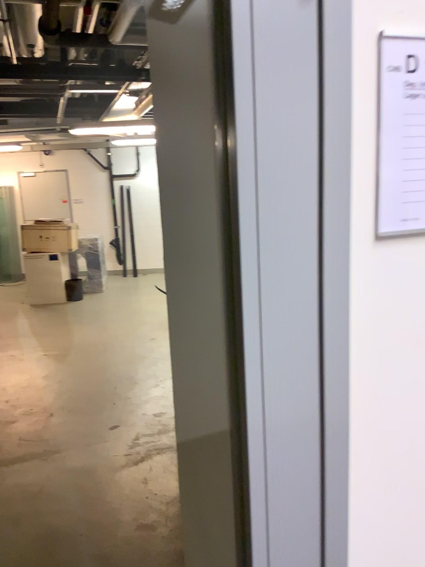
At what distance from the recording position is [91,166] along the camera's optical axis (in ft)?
8.25

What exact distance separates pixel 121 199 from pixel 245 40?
221cm

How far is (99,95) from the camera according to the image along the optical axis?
246 cm

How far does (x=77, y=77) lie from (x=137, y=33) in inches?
17.2

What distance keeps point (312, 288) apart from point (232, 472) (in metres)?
0.35

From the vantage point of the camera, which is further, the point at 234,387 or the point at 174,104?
the point at 174,104

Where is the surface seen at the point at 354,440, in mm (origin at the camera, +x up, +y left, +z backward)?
(-204, -178, -588)

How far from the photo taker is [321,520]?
583mm

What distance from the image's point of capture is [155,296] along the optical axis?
274 cm

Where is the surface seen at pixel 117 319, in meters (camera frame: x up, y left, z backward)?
(-0.24, 0.54, -2.68)

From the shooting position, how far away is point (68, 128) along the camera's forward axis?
2.44m

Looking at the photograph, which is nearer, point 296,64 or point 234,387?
point 296,64

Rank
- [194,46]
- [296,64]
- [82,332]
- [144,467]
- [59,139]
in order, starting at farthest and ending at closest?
[144,467] → [82,332] → [59,139] → [194,46] → [296,64]

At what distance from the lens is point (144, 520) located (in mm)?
2699

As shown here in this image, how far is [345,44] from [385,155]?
126 mm

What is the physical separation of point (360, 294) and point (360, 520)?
304mm

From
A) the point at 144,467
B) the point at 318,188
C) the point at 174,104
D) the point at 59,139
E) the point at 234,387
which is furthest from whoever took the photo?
the point at 144,467

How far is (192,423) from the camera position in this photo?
1.21 meters

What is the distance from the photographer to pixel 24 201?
2.85ft

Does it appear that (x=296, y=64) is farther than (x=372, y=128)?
No

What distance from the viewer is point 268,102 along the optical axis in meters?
0.47

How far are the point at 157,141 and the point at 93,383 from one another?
1.84m

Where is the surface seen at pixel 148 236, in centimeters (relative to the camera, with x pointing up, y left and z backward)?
(23, 36, -269)
